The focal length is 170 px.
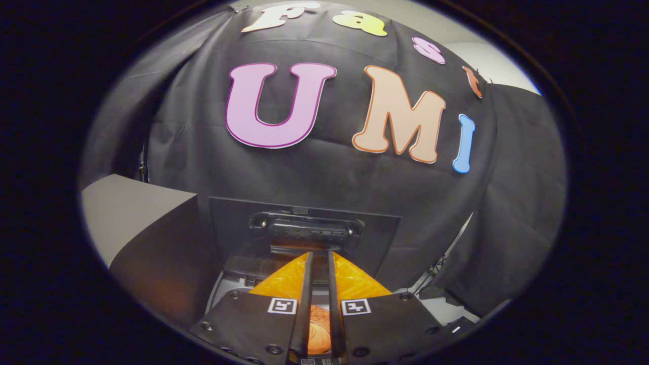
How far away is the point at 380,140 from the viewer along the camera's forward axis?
1.315ft

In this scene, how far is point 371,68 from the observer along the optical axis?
0.314 m

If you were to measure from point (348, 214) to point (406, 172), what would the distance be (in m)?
0.309

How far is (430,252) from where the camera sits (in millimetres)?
633

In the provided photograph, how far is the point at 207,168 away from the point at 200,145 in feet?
0.286

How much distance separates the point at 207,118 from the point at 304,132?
31.8 cm

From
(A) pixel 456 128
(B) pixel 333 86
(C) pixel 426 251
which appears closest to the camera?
(B) pixel 333 86

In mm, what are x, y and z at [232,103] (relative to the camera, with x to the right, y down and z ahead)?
(-267, -274, 348)

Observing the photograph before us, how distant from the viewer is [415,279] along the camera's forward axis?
2.356 ft

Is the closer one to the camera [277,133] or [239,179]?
[277,133]

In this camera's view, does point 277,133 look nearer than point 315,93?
No

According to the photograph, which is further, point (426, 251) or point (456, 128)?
point (426, 251)

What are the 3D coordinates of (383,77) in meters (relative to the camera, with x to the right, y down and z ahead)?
(0.145, -0.342, 0.327)

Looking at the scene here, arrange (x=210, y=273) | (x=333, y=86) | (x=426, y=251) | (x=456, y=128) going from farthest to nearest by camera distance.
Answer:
(x=426, y=251), (x=456, y=128), (x=333, y=86), (x=210, y=273)

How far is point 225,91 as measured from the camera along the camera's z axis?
33.0 cm

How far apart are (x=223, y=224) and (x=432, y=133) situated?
609 mm

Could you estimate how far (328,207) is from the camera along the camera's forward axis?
0.486m

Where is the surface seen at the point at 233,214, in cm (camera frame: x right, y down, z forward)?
(-15.8, 4.8, 24.2)

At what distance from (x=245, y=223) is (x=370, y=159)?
0.354 m

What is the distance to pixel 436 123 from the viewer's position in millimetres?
414

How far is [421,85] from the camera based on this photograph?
363mm

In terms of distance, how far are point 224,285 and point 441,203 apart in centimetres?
74.5

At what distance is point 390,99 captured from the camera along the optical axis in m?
0.356
